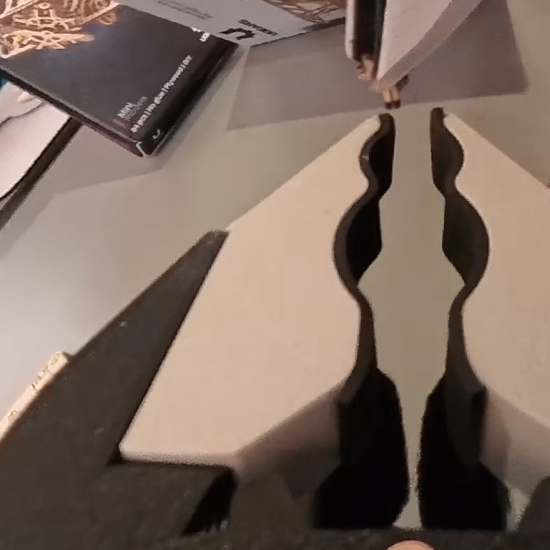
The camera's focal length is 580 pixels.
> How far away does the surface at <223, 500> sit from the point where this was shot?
Approximately 68 millimeters.
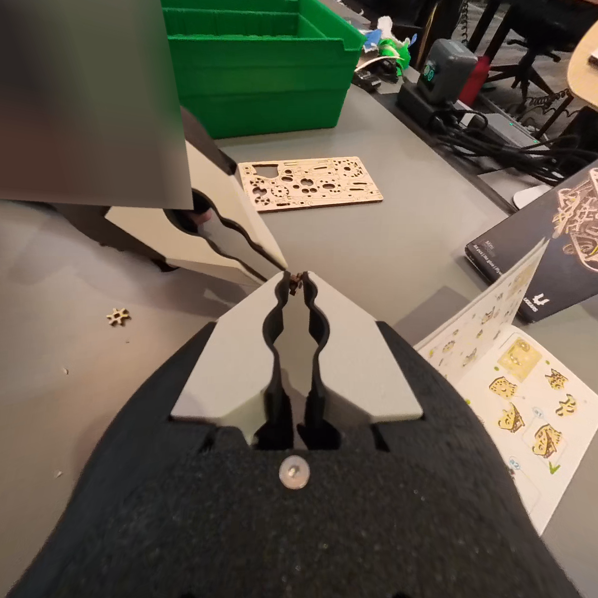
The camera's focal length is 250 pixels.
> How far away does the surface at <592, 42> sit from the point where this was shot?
Approximately 242 millimeters.
